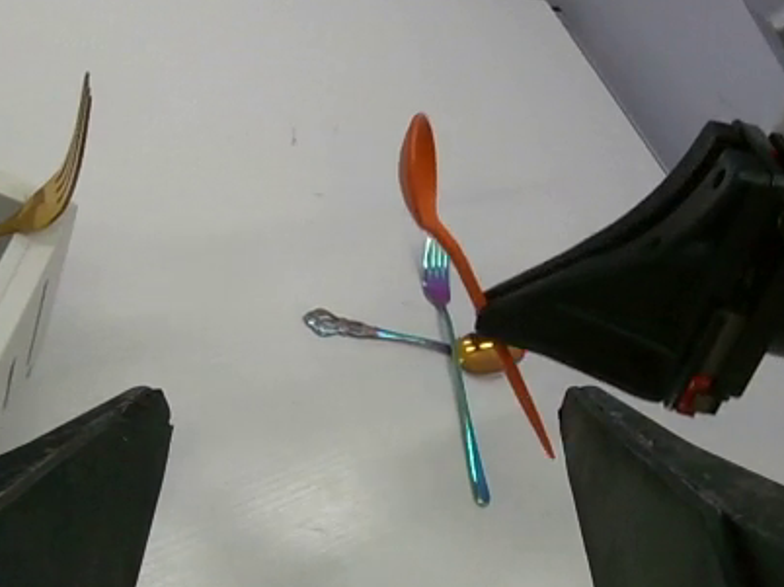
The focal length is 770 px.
1. How far must the end effector move forward until its tips are level with the gold fork? No need to be exact.
138 millimetres
2. How far must the end effector move forward until its tips are level with the orange spoon? No need to be exact.
140 millimetres
3. Which side of the fingers is the gold fork on, and how far over? No need to be exact.
128 millimetres left
4. Side offset from my fingertips to the orange spoon? No need to be exact.
15 millimetres right
